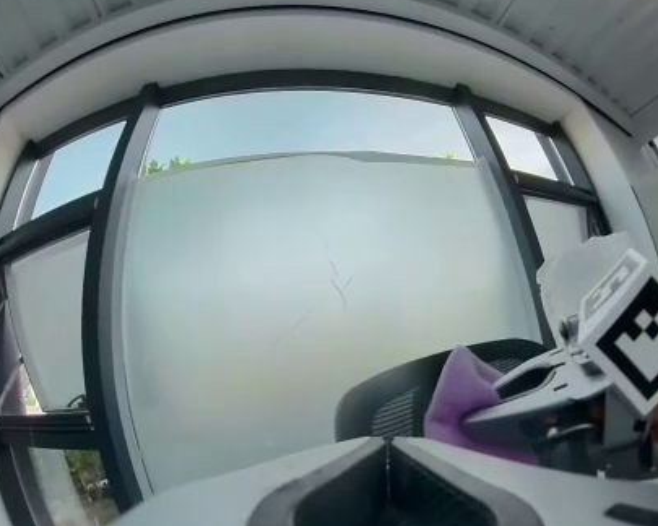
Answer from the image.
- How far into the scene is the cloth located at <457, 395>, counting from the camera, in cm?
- Approximately 16.9 cm.
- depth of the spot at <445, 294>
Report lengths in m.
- Approximately 0.855 m.
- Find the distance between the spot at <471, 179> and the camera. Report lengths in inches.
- Approximately 41.9 in.
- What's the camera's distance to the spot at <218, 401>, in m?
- Approximately 0.704 m.
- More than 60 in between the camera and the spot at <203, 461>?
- No.
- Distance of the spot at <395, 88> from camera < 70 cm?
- No.
